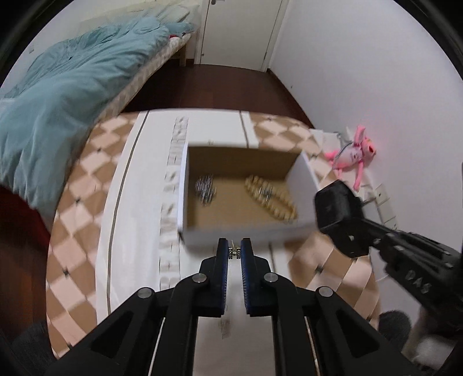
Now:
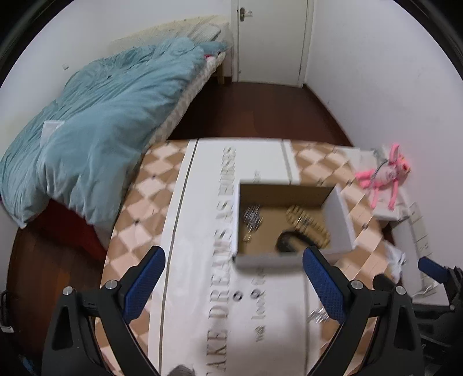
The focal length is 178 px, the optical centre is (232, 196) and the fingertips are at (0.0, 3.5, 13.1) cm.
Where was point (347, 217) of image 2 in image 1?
[317, 186]
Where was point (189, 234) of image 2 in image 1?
[133, 211]
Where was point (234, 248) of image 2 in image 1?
[179, 221]
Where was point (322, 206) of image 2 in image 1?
[286, 177]
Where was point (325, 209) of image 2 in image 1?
[290, 179]
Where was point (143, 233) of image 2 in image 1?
[84, 213]
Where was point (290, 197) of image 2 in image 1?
[249, 167]
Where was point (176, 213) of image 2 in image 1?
[119, 188]
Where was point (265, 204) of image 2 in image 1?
[220, 174]
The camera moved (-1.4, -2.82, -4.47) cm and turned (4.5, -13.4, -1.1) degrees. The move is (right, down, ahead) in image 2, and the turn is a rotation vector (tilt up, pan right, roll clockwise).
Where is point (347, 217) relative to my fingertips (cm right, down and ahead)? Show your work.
In image 1: (317, 186)
Lens distortion: too large to triangulate
Depth: about 23.7 cm
Right of the camera: about 18.1 cm
Down from the camera: about 3.3 cm
From the fingertips = (right, down, depth) - fingertips = (18.1, 3.3, 23.7) - (0.0, 3.5, 13.1) = (18.1, -0.2, 10.6) cm
Would the fingertips close on that exact spot? no
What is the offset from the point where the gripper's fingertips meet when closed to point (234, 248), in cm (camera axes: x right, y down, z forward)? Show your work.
In image 1: (179, 221)
Lens distortion: too large to triangulate
Depth: about 21.5 cm
Right of the camera = (x - centre x) * depth / focal length = (234 - 232) * 21.5 / 178 = 0.2 cm
Down from the camera = (y - centre y) * depth / focal length = (248 - 196) * 21.5 / 178 = 6.3 cm
From the fingertips = (right, down, depth) - fingertips = (0.2, 6.3, 21.5) - (0.0, 3.5, 13.1) = (0.2, 2.8, 8.4) cm
Would the fingertips close on that exact spot? no
